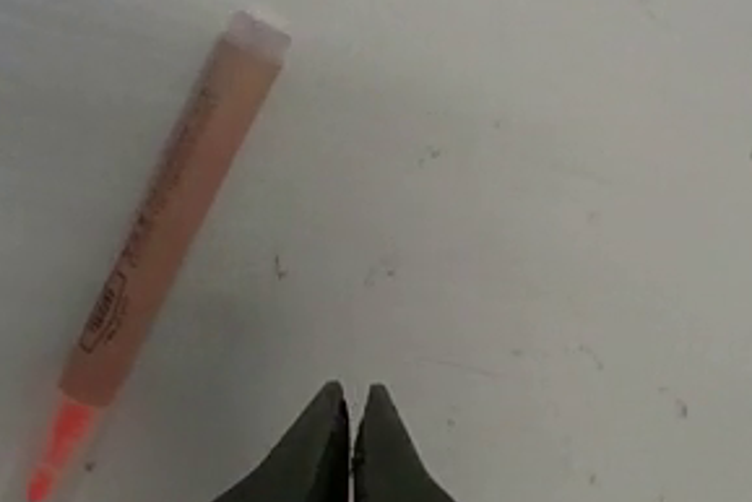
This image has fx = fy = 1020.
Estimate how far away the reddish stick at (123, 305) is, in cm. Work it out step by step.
Physical size ≈ 11.1 cm
Edge pixels: (26, 501), (265, 22)
Size in the image = √((265 − 26)² + (501 − 22)²) = 535 px
Distance from the camera = focal length × physical size ÷ size in the image = 1020 × 11.1 ÷ 535 = 21.2 cm
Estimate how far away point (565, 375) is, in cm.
23.8
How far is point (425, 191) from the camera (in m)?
0.210
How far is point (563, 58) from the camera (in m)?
0.206
